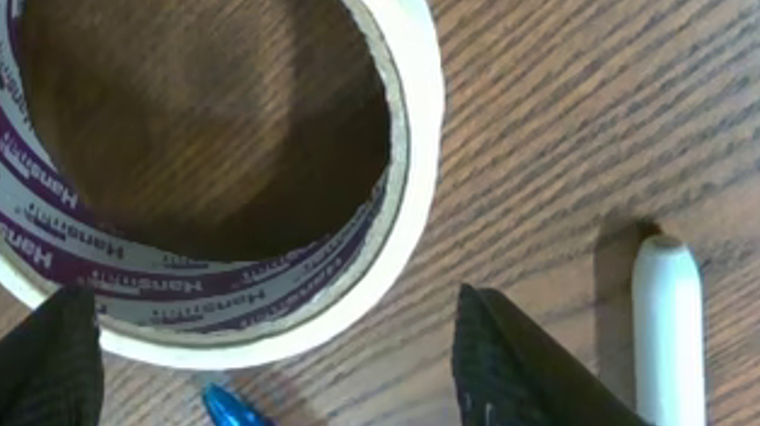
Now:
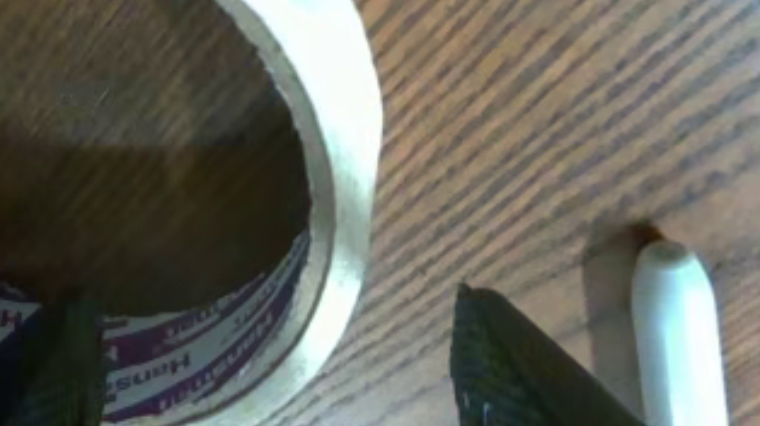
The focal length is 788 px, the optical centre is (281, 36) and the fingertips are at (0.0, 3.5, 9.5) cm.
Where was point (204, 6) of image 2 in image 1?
[314, 6]
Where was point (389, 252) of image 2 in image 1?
[435, 225]
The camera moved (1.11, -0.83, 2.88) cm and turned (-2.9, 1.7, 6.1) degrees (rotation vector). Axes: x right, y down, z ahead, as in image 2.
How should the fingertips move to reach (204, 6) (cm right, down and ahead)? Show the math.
In image 1: (314, 6)
Lens distortion: small
Without the rotation = (314, 6) rotated by (2.9, -1.7, -6.1) degrees = (285, -36)
Disparity in x = 285 - 204 = 81 px
Pixels from centre = 285 - 281 = 4 px
Depth = (focal length × move right - pixels from centre × move ahead) / disparity = (788 × 1.11 - 4 × 2.88) / 81 = (874.68 - 11.52) / 81 = 863.16 / 81 = 10.7 cm
Right of the camera = (x - centre x) × depth / focal length = (204 - 281) × 10.7 / 788 = -1.0 cm
Down from the camera = (y - centre y) × depth / focal length = (6 - 36) × 10.7 / 788 = -0.4 cm
Offset = (right, down, depth) - fingertips = (-1.0, -0.4, 10.7) - (0.0, 3.5, 9.5) = (-1.0, -3.9, 1.2) cm
If I closed now, would that point be between the fingertips? no
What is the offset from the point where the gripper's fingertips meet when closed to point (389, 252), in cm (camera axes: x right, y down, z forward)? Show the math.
In image 1: (435, 225)
Lens distortion: small
Without the rotation = (435, 225) rotated by (2.9, -1.7, -6.1) degrees = (426, 167)
Disparity in y = 167 - 252 = -85 px
Pixels from centre = 167 - 36 = 131 px
Depth = (focal length × move down - pixels from centre × move ahead) / disparity = (788 × (-0.83) - 131 × 2.88) / (-85) = (-654.04 - 377.28) / (-85) = -1031.32 / (-85) = 12.1 cm
Right of the camera = (x - centre x) × depth / focal length = (389 - 281) × 12.1 / 788 = 1.7 cm
Down from the camera = (y - centre y) × depth / focal length = (252 - 36) × 12.1 / 788 = 3.3 cm
Offset = (right, down, depth) - fingertips = (1.7, 3.3, 12.1) - (0.0, 3.5, 9.5) = (1.7, -0.2, 2.6) cm
If I closed now, would that point be between the fingertips? no
